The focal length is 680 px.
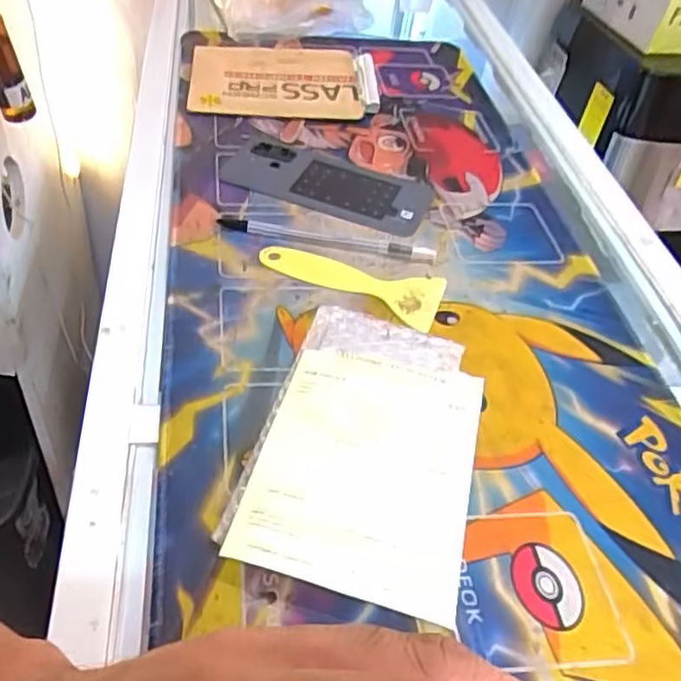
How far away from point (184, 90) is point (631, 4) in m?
0.617

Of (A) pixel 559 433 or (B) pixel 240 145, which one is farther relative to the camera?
(B) pixel 240 145

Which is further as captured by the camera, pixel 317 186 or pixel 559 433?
pixel 317 186

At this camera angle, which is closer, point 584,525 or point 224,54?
point 584,525

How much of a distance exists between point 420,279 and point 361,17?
0.406 m

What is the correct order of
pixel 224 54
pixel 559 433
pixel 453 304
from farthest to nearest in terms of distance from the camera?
pixel 224 54, pixel 453 304, pixel 559 433

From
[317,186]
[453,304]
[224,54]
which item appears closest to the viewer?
[453,304]

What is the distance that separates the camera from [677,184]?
949 millimetres

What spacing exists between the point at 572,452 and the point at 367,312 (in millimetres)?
146

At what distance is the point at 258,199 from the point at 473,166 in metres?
0.186

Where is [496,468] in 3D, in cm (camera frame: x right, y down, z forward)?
(8.2, 6.8, 36.5)

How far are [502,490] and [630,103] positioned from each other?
811 millimetres

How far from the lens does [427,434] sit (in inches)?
14.24

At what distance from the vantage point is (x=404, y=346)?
0.410 meters

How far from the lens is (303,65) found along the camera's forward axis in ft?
2.230

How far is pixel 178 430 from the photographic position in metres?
0.356

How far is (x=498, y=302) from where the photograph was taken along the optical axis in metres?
0.461

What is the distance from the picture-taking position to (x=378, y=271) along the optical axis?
0.481 metres

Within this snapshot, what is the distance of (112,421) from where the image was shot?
1.175ft

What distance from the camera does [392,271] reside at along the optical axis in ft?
1.575

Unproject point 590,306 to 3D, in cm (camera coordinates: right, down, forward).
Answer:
(16.5, -2.2, 46.4)

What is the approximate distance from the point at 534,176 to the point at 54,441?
796mm

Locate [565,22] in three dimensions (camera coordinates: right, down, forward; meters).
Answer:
(0.310, -0.439, 0.983)
